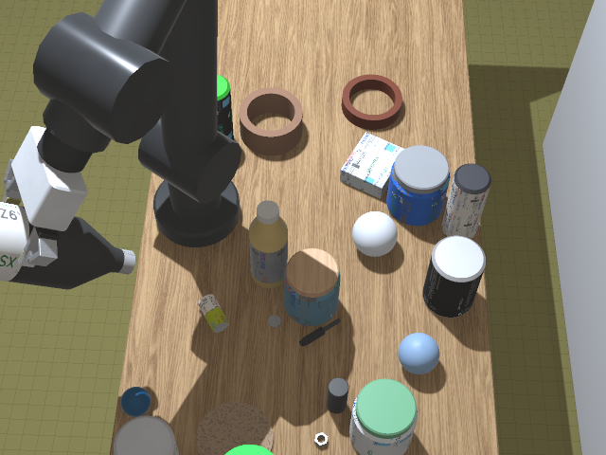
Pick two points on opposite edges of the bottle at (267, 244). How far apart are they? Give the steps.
Actual size ≈ 5.1 cm
Endpoints: (250, 244), (287, 244)
Size in pixels = 287 - 250 = 37 px
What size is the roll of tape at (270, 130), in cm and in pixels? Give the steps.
Actual size ≈ 11.1 cm
Endpoints: (270, 87), (270, 154)
Size in pixels = 154 - 87 = 67 px
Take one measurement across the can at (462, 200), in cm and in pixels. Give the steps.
Actual size ≈ 4.9 cm
Endpoints: (449, 197), (483, 205)
Size in pixels = √((483 - 449)² + (205 - 197)²) = 35 px
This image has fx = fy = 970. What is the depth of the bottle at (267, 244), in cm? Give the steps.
Distance = focal length × actual size / size in pixels = 970 × 5.1 / 37 = 133.7 cm
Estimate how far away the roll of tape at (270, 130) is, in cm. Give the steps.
Distance = focal length × actual size / size in pixels = 970 × 11.1 / 67 = 160.7 cm
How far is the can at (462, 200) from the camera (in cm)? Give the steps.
Distance = focal length × actual size / size in pixels = 970 × 4.9 / 35 = 135.8 cm
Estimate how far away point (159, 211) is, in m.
1.437
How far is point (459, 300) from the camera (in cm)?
134.2
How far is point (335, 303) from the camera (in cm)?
135.5
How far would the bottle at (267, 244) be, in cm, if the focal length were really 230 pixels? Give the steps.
Distance = focal length × actual size / size in pixels = 230 × 5.1 / 37 = 31.7 cm
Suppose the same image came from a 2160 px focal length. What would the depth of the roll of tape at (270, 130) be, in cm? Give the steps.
Distance = focal length × actual size / size in pixels = 2160 × 11.1 / 67 = 357.9 cm
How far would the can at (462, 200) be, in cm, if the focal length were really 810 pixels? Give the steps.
Distance = focal length × actual size / size in pixels = 810 × 4.9 / 35 = 113.4 cm
